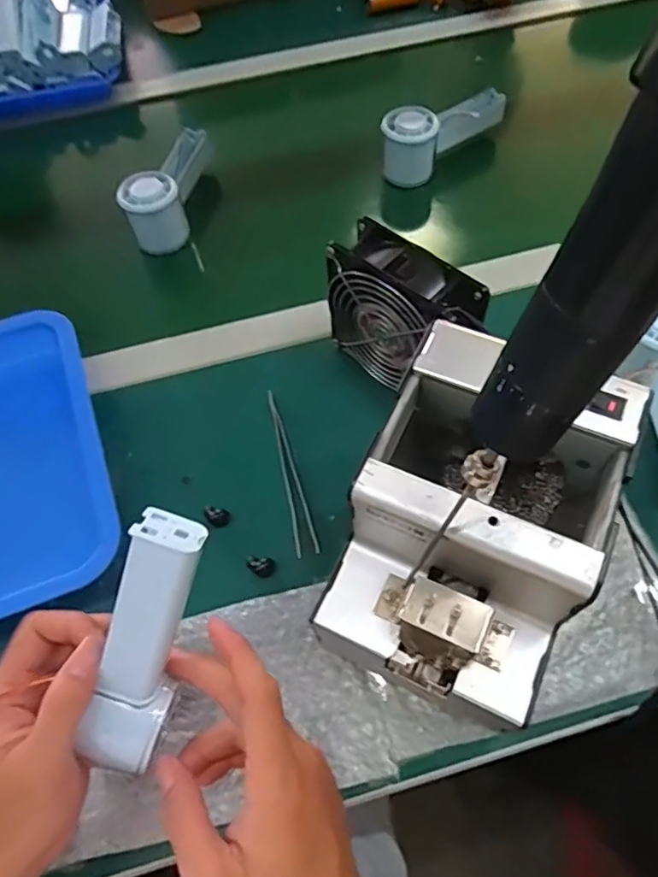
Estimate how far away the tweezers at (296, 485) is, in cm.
46.5
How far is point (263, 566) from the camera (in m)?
0.42
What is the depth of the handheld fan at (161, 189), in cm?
61.2
